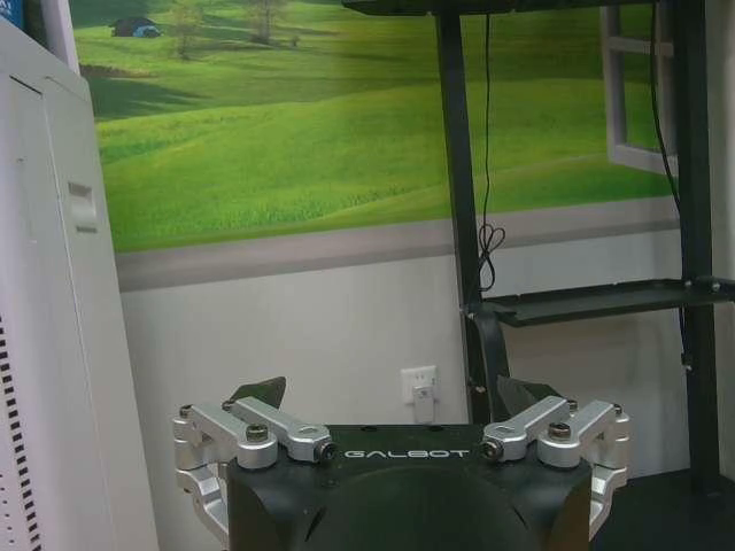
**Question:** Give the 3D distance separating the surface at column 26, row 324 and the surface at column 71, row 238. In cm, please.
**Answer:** About 16.0 cm.

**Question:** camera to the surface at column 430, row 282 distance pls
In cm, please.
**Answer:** I'd estimate 107.0 cm.

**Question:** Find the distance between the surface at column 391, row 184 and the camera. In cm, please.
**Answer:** The camera is 103.9 cm from the surface at column 391, row 184.

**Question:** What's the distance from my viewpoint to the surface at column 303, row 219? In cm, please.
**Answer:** It's roughly 102.2 cm from the lens.

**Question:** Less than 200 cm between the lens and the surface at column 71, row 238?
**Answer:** Yes.

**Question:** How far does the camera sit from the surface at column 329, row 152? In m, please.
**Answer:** Around 1.016 m.

